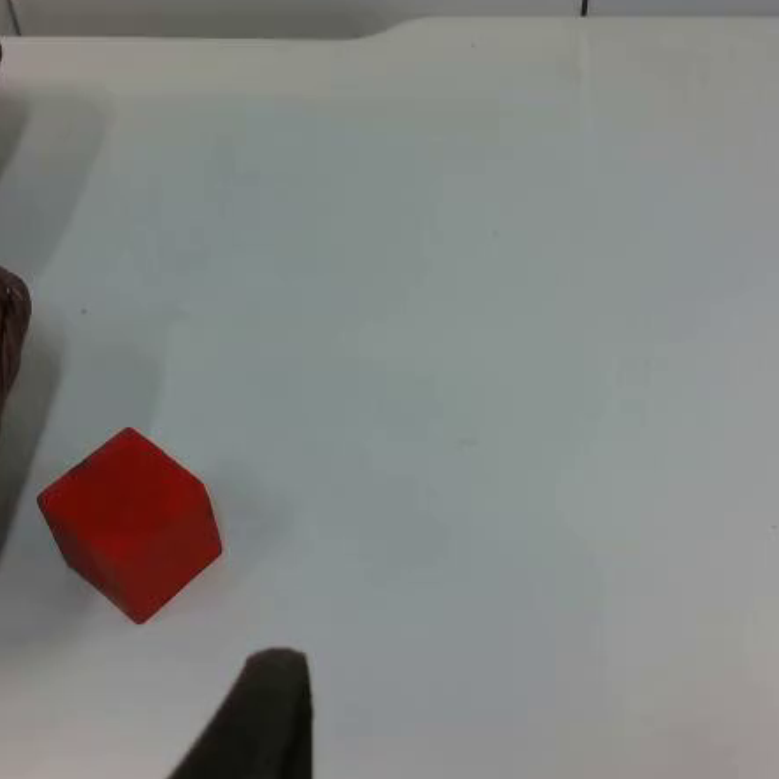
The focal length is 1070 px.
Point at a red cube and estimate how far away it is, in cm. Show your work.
Position in the image: (131, 517)
Edges: (81, 463), (187, 581)
Size in pixels = √((187 − 81)² + (581 − 463)²) = 159 px
Physical size ≈ 6.5 cm
Distance from the camera = focal length × physical size ÷ size in pixels = 1070 × 6.5 ÷ 159 = 43.7 cm
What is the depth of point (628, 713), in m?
0.405
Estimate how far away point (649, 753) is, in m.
0.395
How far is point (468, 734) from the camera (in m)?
0.403
